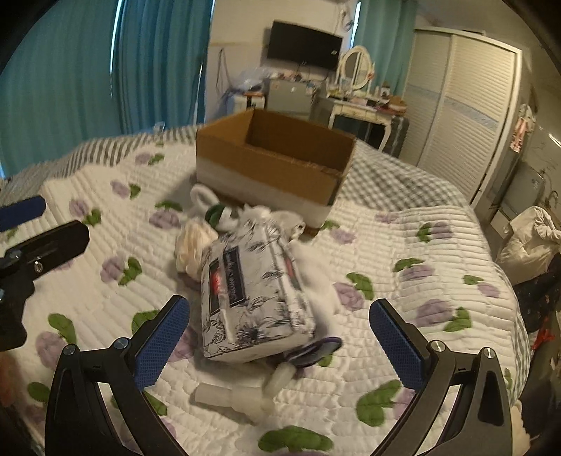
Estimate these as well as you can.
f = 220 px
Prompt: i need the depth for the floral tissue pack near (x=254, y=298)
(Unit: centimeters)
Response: 14 centimeters

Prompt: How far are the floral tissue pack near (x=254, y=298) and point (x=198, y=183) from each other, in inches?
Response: 11 inches

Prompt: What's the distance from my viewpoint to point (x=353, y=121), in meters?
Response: 2.08 meters

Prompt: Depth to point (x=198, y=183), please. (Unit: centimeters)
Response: 36 centimeters

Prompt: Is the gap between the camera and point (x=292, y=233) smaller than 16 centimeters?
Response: No

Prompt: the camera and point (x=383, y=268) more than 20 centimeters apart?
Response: Yes

